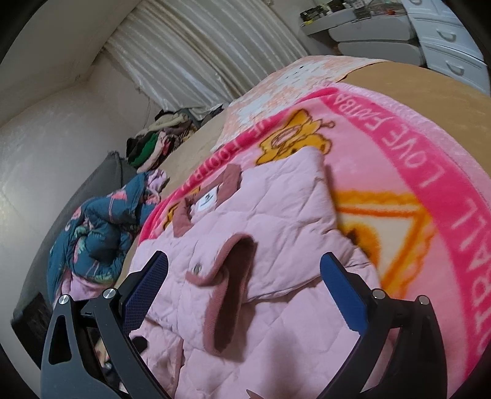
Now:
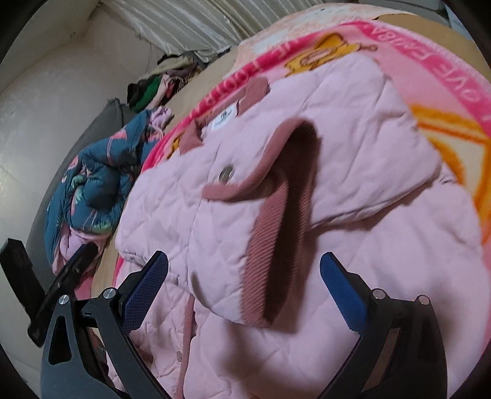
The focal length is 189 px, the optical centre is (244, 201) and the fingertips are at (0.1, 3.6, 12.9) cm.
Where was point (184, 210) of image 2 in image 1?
[175, 285]
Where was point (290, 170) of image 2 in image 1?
[234, 267]
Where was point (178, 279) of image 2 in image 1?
[172, 327]
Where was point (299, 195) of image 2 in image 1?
[239, 283]
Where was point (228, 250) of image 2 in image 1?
[197, 313]
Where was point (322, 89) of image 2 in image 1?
[266, 197]
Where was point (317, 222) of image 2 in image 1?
[251, 298]
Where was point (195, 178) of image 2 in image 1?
[181, 265]
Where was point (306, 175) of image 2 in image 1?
[244, 270]
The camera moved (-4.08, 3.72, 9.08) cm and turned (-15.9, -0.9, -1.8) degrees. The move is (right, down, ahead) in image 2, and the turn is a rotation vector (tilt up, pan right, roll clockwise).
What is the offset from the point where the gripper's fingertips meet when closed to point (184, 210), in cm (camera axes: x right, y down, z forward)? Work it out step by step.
Same point in image 1: (175, 285)
Lens distortion: too large to triangulate
Depth by eye: about 16.9 cm
Right of the camera = (x - centre x) * depth / focal length = (184 - 244) * 16.9 / 189 = -5.4 cm
Down from the camera = (y - centre y) * depth / focal length = (210 - 201) * 16.9 / 189 = 0.8 cm
Offset = (right, down, depth) - fingertips = (-5.4, 0.8, 16.9) - (0.1, 3.6, 12.9) = (-5.5, -2.8, 4.0) cm
Between the fingers? no
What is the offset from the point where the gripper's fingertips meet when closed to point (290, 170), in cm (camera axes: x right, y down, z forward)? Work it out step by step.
Same point in image 1: (234, 267)
Lens distortion: small
With the camera's turn undone = (234, 267) rotated by (15.9, 0.9, 1.8) degrees = (236, 212)
Disparity in x = 236 - 290 = -54 px
Pixels from centre = 236 - 244 = -8 px
Depth = (focal length * move right - pixels from centre * move ahead) / disparity = (189 * (-4.08) - (-8) * 9.08) / (-54) = (-771.12 - (-72.64)) / (-54) = -698.48 / (-54) = 12.9 cm
Right of the camera: about 3.3 cm
Down from the camera: about -2.2 cm
Offset = (right, down, depth) - fingertips = (3.3, -2.2, 12.9) - (0.1, 3.6, 12.9) = (3.2, -5.8, 0.0) cm
Between the fingers? no
